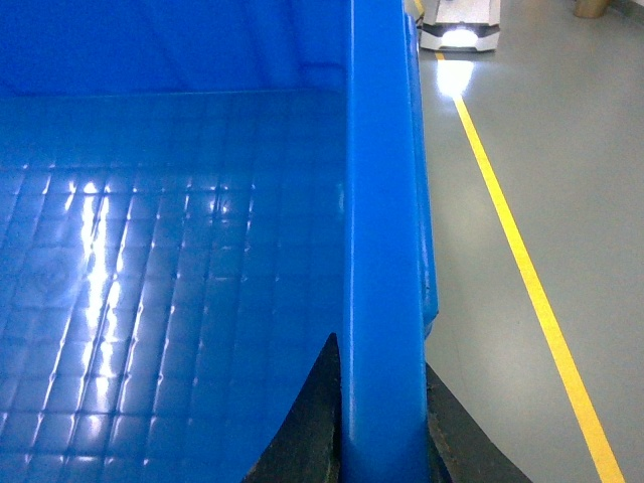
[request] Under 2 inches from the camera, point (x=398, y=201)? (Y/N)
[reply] N.
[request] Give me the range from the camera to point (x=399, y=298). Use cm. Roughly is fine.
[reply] 8 centimeters.
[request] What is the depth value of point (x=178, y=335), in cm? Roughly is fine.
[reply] 24 centimeters.
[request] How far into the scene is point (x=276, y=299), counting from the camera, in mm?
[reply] 247 millimeters.
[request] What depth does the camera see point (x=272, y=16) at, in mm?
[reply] 249 millimeters.
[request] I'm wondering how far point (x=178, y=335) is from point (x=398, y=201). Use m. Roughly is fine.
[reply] 0.20 meters.
